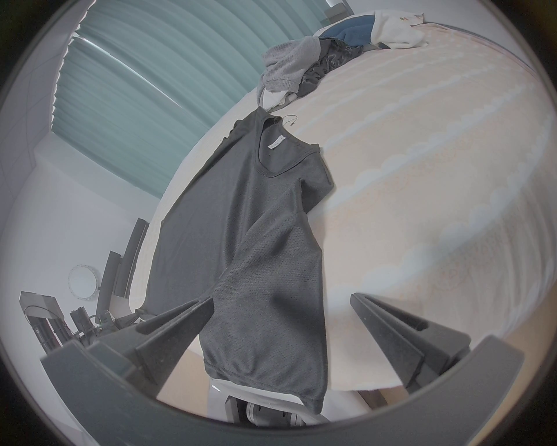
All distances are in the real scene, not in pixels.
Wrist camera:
Input: Find the distance between the point at <318, 196> and the point at <328, 354>. A rough figure will do.
Output: 128 millimeters
Input: How far from the camera would you say the point at <317, 235> is? A rough figure will do.
Output: 125 millimeters
Input: Camera-to-point at <211, 264> range? A rough figure will do.
Output: 196 millimeters
